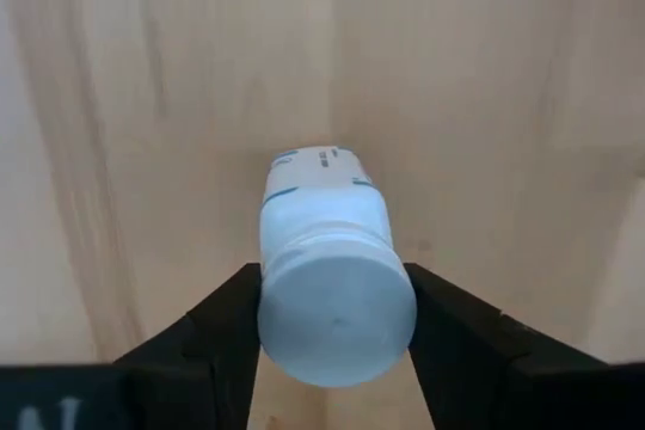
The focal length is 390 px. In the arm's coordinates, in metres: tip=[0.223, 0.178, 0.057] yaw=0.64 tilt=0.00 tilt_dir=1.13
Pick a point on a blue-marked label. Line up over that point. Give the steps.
Blue-marked label: pixel (321, 172)
Spot straight below the gripper: (339, 283)
Error right in the image ≈ -0.004 m
Error up in the image ≈ 0.025 m
Image right, in the arm's axes = (cos(yaw), sin(yaw)) = (cos(0.64), sin(0.64)) = (0.802, 0.597)
Image up, in the arm's axes = (-sin(yaw), cos(yaw)) = (-0.597, 0.802)
Move = error right × image right + error up × image up = -0.004 × (0.802, 0.597) + 0.025 × (-0.597, 0.802) = (-0.018, 0.018) m
Target = tip + move = (0.223, 0.178) + (-0.018, 0.018) = (0.205, 0.196) m
Distance to move = √((-0.018)² + 0.018²) = 0.025 m
Lined up before the move (within 0.02 m)? 0.025 ≥ 0.02, so no
